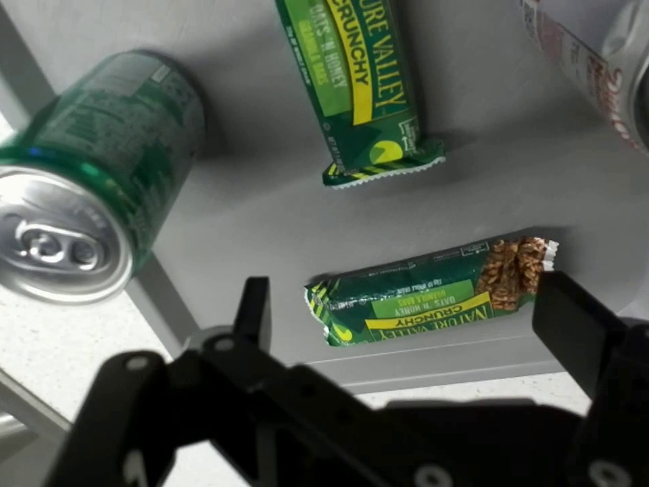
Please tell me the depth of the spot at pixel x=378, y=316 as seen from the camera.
27.0 cm.
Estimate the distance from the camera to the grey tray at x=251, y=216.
26.7 cm.
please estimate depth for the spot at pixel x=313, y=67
19.4 cm.
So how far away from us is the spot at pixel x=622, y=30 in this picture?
11.4 cm.
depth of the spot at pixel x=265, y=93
22.4 cm.
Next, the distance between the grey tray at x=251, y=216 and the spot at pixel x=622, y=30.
19.0 cm.
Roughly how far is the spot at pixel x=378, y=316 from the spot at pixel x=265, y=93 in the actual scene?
13.1 cm.
